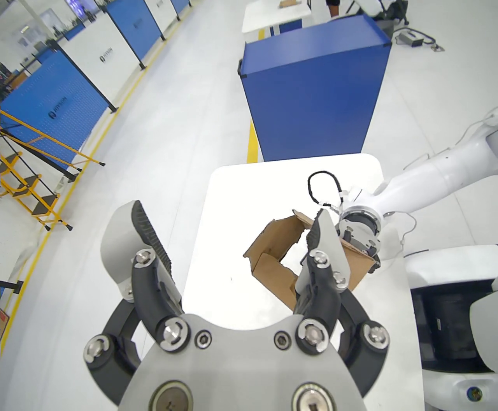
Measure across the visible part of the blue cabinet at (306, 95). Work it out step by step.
Actual size ≈ 61.7 cm
Endpoints: (249, 110), (383, 76)
Size in pixels = sqrt((383 - 249)^2 + (110 - 76)^2) = 138 px
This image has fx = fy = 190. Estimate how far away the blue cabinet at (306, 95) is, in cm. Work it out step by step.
Depth = focal length * actual size / size in pixels = 190 * 61.7 / 138 = 84.9 cm
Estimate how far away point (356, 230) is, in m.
0.31
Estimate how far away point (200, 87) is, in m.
2.55
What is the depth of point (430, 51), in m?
1.67
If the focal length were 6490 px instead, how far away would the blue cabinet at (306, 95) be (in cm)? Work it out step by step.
Depth = focal length * actual size / size in pixels = 6490 * 61.7 / 138 = 2901.7 cm
